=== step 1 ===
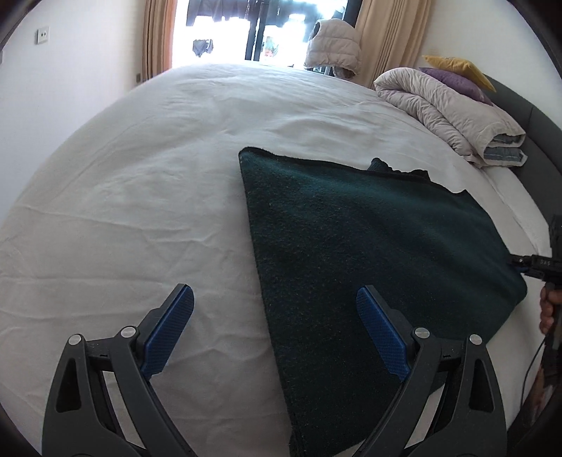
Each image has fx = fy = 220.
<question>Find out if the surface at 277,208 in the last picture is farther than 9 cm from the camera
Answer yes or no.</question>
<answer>Yes</answer>
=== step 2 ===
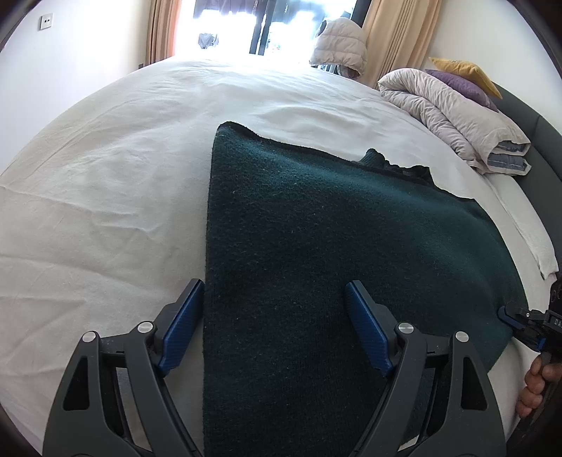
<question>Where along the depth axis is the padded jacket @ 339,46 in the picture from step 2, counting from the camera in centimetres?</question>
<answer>139.0 cm</answer>
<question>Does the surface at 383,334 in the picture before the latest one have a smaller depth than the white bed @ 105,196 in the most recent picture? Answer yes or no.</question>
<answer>Yes</answer>
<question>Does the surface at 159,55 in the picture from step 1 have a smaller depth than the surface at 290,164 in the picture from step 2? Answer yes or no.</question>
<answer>No</answer>
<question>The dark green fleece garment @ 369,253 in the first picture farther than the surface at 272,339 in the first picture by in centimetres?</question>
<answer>4.2 cm</answer>
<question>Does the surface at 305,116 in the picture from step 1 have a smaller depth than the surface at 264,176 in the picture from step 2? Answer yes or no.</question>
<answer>No</answer>
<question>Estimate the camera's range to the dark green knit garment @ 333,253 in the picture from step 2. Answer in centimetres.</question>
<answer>12.5 cm</answer>
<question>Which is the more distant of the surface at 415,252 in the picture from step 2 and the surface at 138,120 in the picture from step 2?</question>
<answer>The surface at 138,120 in the picture from step 2</answer>
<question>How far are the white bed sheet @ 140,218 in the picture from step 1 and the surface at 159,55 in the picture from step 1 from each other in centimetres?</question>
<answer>220.2 cm</answer>
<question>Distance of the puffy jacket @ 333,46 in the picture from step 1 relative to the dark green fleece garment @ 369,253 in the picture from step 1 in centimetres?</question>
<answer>214.5 cm</answer>
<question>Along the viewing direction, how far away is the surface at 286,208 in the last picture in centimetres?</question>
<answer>13.4 cm</answer>
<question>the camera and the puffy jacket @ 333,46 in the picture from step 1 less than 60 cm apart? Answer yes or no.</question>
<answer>No</answer>
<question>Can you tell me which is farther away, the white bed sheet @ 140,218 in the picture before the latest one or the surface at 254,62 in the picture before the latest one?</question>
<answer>The surface at 254,62 in the picture before the latest one</answer>
